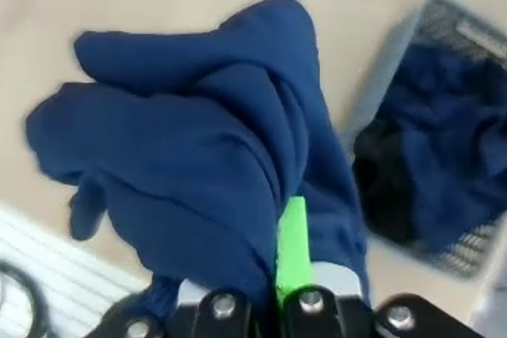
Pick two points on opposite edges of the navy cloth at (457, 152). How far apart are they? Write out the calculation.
Real size: about 24.3 cm
Opposite edges: (407, 242), (505, 69)
Size in the image = sqrt((505 - 407)^2 + (242 - 69)^2) = 199 px
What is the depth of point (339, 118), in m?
0.72
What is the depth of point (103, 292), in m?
0.80
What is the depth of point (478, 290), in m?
0.75
